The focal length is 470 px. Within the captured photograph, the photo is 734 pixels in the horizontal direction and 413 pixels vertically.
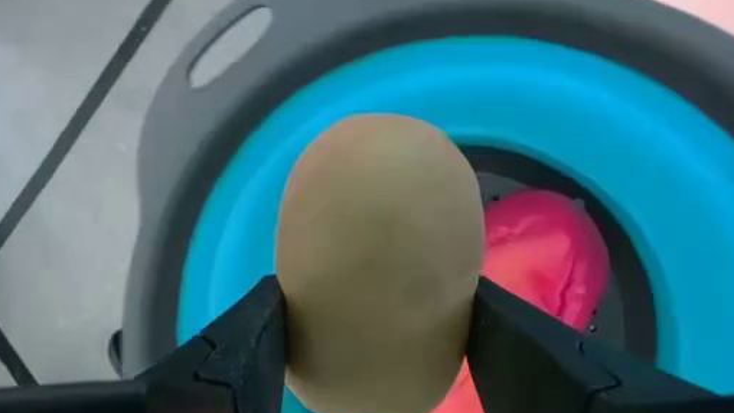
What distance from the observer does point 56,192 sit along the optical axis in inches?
59.01

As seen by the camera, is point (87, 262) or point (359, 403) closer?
point (359, 403)

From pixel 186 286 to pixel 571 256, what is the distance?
137mm

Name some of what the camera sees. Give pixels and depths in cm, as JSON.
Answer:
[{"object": "olive-brown oval fruit", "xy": [377, 259], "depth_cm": 8.9}]

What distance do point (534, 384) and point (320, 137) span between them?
0.060 metres

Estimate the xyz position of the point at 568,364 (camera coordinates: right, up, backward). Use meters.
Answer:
(0.028, -0.022, -0.067)

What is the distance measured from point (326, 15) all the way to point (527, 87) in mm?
64

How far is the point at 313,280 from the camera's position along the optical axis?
90 mm

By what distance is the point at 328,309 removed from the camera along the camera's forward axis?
0.091 meters

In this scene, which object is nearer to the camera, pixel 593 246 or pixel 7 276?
pixel 593 246

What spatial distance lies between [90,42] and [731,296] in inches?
71.75

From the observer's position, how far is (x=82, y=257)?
4.754ft

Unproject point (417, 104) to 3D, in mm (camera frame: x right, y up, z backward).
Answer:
(17, 34, -158)

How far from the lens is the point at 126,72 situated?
57.69 inches

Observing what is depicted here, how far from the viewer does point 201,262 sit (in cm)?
15.9

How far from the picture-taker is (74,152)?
149.3 centimetres

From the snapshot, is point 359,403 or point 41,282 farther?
point 41,282

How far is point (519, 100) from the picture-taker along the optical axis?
0.150 meters
